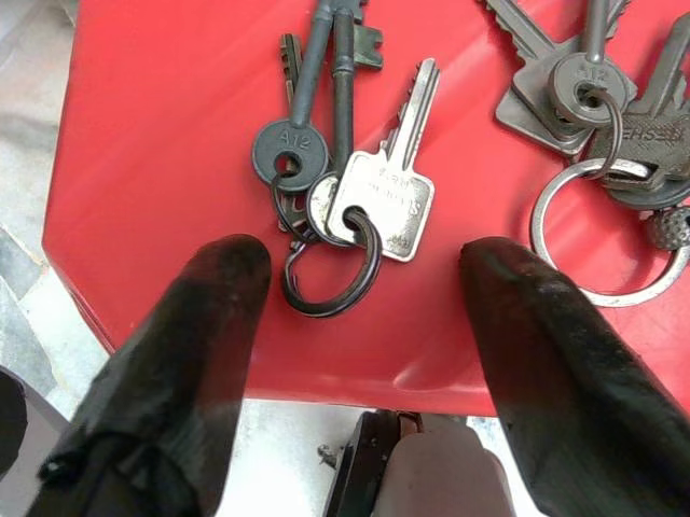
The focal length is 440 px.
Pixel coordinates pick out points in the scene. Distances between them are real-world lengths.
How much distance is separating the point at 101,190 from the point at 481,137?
10.2 centimetres

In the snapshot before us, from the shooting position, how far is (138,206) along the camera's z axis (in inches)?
4.62

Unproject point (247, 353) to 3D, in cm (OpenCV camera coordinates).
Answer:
(-1.8, 1.9, 7.9)

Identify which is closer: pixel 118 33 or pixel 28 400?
pixel 118 33

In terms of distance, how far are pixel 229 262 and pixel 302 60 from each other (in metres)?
0.060

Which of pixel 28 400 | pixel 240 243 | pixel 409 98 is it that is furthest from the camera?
pixel 28 400

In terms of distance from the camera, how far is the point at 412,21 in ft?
0.379

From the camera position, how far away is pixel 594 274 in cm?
10.3

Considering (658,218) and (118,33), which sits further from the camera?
(118,33)

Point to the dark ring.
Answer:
(373,259)

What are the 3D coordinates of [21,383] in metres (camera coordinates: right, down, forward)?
(-0.236, 0.097, 0.317)

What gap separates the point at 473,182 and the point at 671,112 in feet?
0.147

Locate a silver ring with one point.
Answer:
(540, 224)

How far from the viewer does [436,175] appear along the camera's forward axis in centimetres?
11.0

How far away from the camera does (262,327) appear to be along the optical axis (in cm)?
10.8

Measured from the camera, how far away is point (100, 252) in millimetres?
116

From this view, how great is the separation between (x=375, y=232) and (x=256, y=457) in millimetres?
500

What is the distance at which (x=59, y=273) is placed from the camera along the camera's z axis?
11.7 cm

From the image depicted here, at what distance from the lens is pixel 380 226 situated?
103mm
